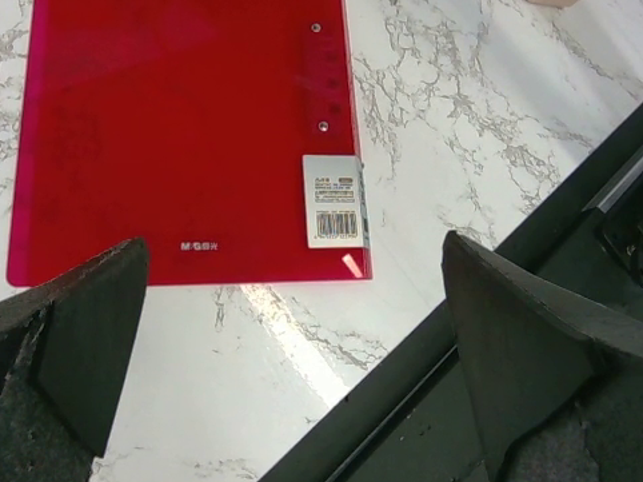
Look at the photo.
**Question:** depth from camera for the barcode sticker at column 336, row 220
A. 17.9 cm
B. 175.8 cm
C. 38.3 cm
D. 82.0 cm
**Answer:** C

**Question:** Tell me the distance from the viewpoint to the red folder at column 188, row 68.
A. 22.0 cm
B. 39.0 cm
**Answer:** B

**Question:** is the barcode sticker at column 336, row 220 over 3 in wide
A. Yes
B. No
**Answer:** B

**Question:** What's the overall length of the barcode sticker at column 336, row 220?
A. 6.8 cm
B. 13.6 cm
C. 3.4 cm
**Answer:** A

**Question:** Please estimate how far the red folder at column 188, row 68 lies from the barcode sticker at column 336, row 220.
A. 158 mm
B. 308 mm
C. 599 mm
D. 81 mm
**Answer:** A

